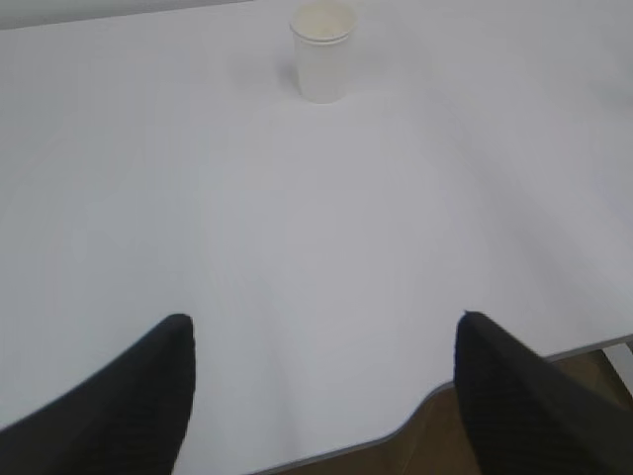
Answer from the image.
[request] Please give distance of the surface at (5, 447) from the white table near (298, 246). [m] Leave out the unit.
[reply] 0.362
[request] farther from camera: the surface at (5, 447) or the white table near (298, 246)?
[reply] white table near (298, 246)
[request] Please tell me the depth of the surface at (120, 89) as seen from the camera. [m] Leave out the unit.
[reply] 0.564
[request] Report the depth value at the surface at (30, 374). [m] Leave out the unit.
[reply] 0.358
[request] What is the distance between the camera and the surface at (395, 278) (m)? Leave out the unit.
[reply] 0.406
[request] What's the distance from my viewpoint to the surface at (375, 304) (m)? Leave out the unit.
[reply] 0.392
